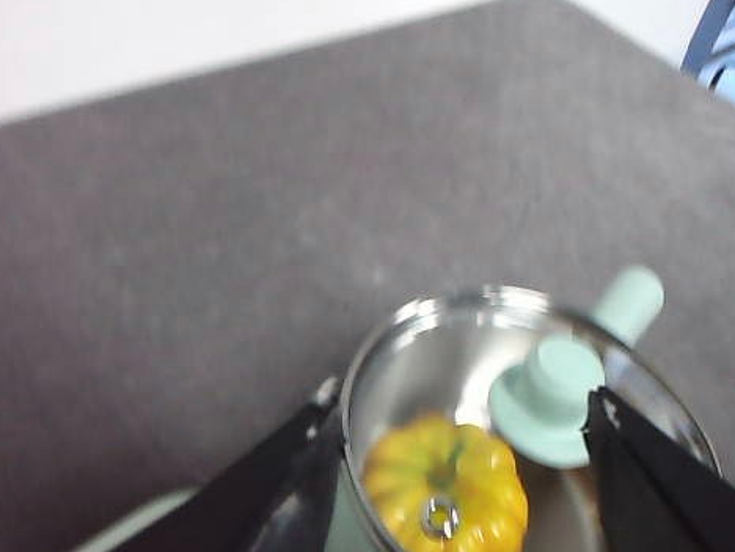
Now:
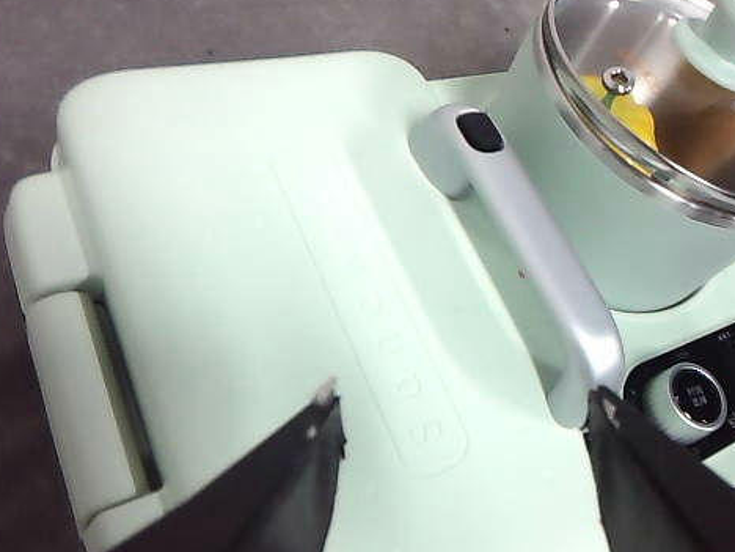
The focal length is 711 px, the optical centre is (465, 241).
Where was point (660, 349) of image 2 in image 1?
out of view
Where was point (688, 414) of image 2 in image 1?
out of view
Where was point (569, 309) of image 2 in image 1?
out of view
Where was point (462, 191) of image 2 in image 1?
out of view
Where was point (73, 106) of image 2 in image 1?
out of view
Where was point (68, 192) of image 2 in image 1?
out of view
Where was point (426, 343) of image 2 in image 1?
out of view
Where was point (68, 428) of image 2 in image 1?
out of view
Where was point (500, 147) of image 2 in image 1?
out of view
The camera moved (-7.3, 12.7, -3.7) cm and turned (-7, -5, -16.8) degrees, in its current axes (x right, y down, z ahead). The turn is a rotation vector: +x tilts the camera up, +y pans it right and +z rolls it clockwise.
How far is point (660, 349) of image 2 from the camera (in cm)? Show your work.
Match in image 1: out of view, so can't triangulate
Depth ≈ 35.8 cm
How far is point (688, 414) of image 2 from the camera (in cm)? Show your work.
Match in image 1: out of view, so can't triangulate
Depth ≈ 31.5 cm
